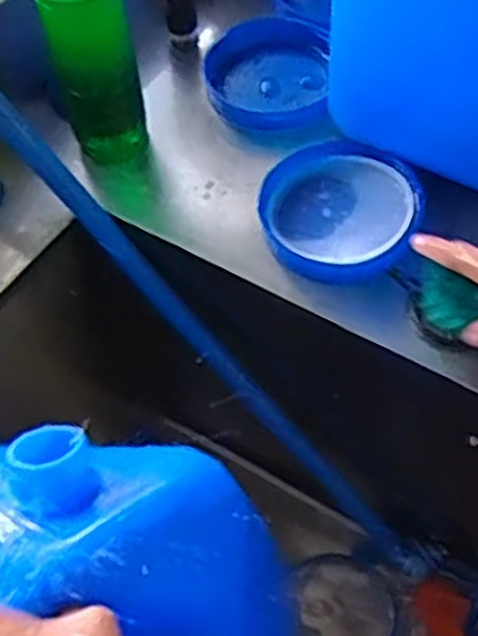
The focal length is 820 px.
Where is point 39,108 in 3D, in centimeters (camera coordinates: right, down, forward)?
(-17.3, -18.4, 72.9)

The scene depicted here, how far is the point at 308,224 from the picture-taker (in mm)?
618

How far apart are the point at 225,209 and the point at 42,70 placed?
21.2cm

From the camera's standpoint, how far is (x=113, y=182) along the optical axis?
68.3 centimetres

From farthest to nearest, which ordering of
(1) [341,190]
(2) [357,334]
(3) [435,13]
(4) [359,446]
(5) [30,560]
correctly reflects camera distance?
1. (4) [359,446]
2. (1) [341,190]
3. (2) [357,334]
4. (3) [435,13]
5. (5) [30,560]

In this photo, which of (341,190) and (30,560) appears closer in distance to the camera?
(30,560)

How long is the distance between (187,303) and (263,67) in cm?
22.4

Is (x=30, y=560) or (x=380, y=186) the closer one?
(x=30, y=560)

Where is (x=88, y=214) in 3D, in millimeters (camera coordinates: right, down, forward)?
(-115, -81, 645)

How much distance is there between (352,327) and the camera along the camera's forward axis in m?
0.580

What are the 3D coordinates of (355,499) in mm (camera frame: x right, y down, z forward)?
(110, 171, 780)

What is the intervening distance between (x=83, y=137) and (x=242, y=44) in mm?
169

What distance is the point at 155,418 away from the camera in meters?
0.927

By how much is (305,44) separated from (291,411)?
0.327 meters

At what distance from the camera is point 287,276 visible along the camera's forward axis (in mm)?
601

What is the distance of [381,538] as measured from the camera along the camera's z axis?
795 millimetres

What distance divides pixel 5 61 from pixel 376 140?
1.077 feet

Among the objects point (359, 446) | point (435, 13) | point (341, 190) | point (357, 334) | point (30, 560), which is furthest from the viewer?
point (359, 446)

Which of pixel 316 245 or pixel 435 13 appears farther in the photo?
pixel 316 245

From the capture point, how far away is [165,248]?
646mm

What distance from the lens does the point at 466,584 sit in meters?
0.777

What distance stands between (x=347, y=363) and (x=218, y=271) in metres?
0.120

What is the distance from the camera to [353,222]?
0.619m
